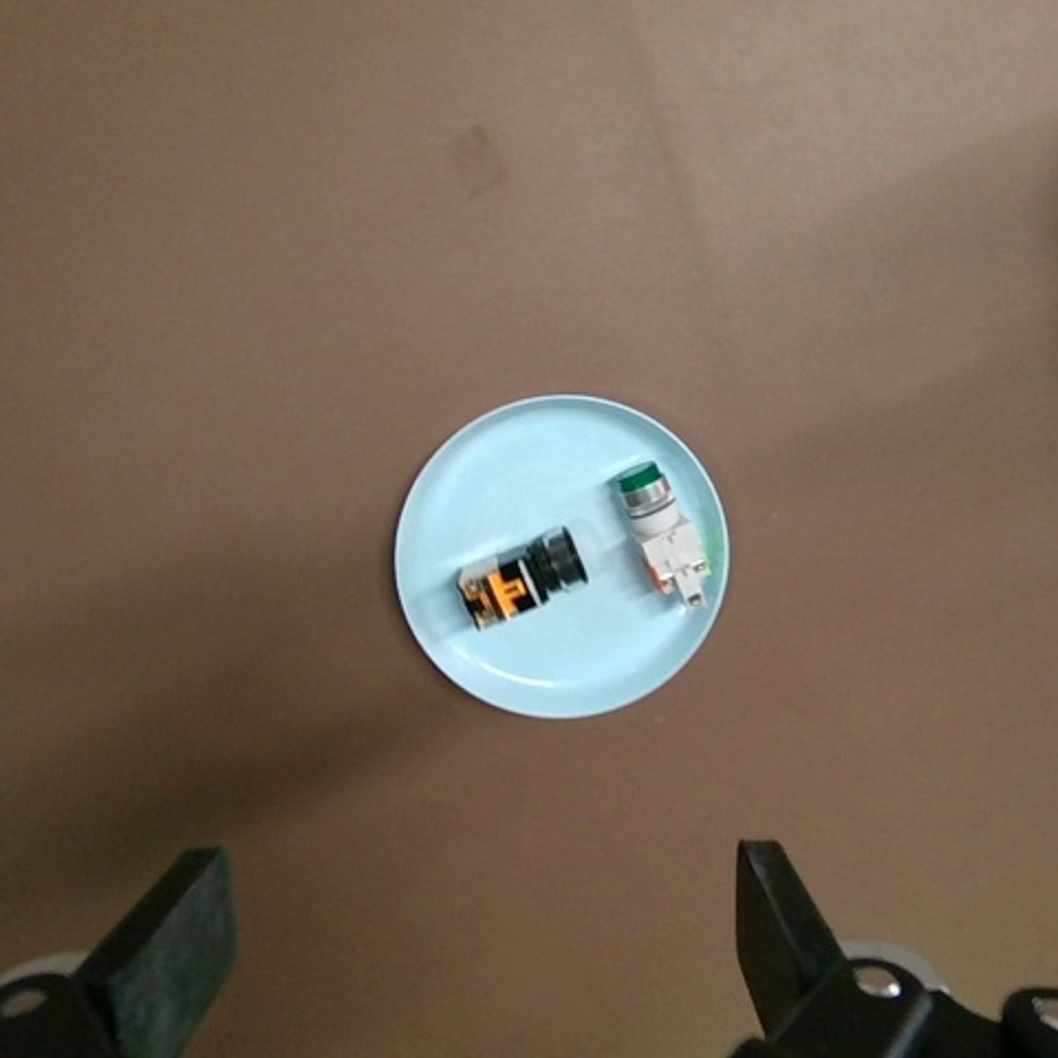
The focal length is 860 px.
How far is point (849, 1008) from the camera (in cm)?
9.9
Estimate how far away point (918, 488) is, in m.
0.493
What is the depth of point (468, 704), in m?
0.507
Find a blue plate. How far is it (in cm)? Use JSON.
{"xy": [530, 468], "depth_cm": 47.4}
